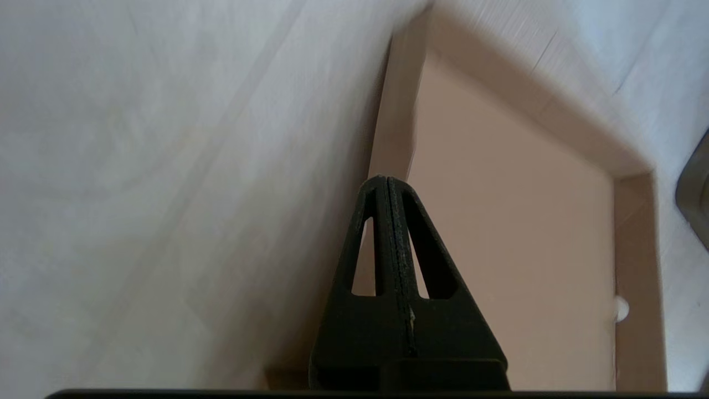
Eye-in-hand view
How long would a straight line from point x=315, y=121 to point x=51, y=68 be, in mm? about 135 millimetres
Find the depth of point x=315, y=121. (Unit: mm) about 229 millimetres
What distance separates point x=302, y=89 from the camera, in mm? about 225 millimetres
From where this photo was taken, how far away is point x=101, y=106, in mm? about 181 millimetres
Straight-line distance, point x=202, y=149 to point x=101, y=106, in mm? about 51 millimetres
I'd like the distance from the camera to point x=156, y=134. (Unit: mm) about 191 millimetres
